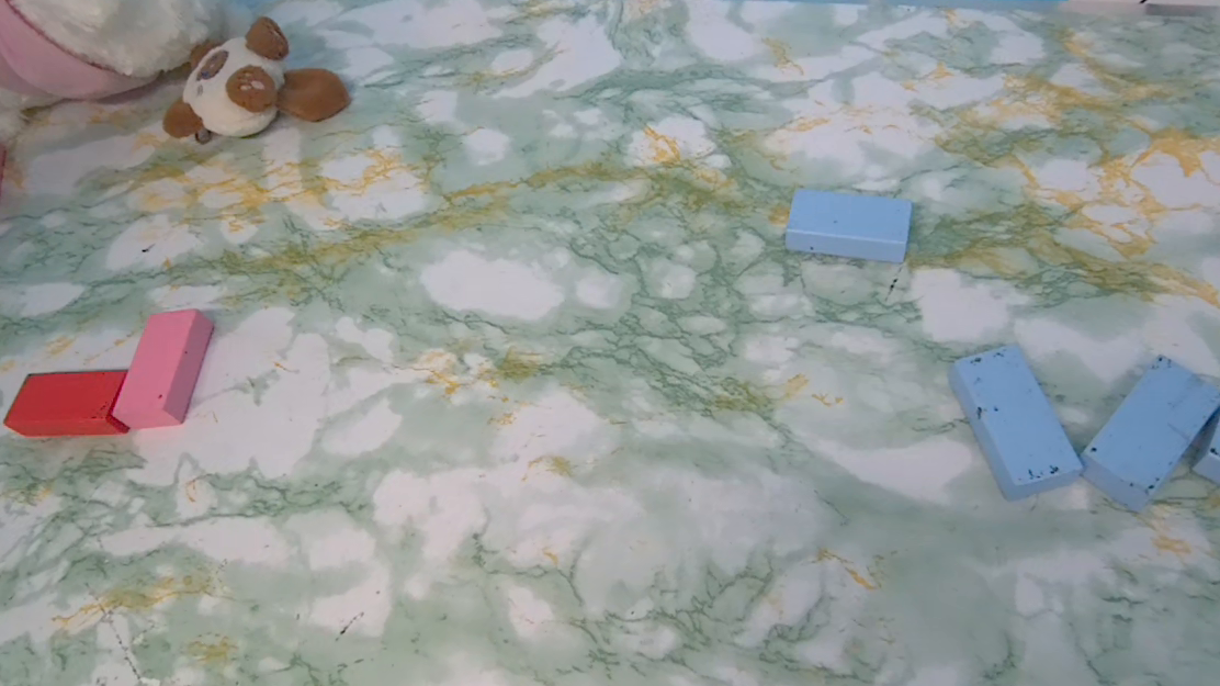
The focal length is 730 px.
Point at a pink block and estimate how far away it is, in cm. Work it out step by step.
Position in the image: (178, 335)
Opposite edges: (144, 427), (183, 311)
Span in the image = sqrt((183 - 144)^2 + (427 - 311)^2) = 122 px
True span ≈ 6.3 cm
Depth = focal length * true span / span in the image = 730 * 6.3 / 122 = 37.7 cm
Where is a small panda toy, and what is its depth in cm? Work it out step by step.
Position in the image: (244, 88)
Opposite edges: (241, 38), (261, 130)
Span in the image = sqrt((261 - 241)^2 + (130 - 38)^2) = 94 px
True span ≈ 5.9 cm
Depth = focal length * true span / span in the image = 730 * 5.9 / 94 = 45.8 cm
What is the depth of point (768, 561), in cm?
30.9
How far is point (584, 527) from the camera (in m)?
0.325
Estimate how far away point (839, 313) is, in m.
0.365
